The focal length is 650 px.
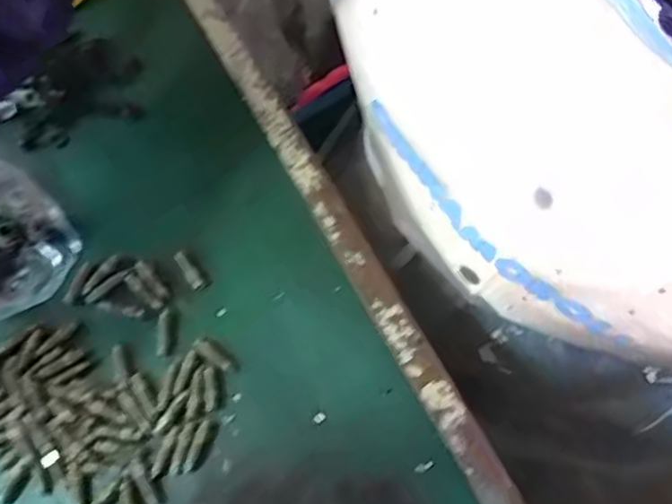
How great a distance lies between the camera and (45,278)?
405 mm

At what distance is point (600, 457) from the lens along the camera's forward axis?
49.1 centimetres

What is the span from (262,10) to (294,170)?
372 mm

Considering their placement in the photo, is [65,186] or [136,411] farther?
[65,186]

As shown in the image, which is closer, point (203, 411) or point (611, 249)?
point (611, 249)

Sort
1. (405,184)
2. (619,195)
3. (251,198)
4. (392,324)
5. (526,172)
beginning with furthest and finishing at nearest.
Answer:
(251,198), (392,324), (405,184), (526,172), (619,195)

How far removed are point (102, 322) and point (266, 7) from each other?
0.456 meters

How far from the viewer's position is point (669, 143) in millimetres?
222

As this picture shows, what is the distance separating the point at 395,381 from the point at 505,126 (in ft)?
0.555

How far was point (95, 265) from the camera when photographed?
0.410 m

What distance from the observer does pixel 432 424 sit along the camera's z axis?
364mm

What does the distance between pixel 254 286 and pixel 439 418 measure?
5.35 inches

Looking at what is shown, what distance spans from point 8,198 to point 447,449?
0.306 meters

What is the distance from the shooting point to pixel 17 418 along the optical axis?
371mm

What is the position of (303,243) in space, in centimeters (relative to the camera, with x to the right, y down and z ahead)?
(-2.0, -0.5, 41.1)

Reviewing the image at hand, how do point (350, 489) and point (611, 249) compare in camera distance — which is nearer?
point (611, 249)

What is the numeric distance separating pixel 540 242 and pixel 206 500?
8.94 inches

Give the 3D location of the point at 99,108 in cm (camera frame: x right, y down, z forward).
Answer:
(-16.0, -9.7, 44.8)

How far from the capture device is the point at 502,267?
30.7 cm

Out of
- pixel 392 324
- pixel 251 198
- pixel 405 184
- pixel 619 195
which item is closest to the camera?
pixel 619 195

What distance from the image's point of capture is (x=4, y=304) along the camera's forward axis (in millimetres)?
387

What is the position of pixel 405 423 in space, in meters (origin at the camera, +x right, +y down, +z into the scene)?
(0.039, 0.097, 0.365)

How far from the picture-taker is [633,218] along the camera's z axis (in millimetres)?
246
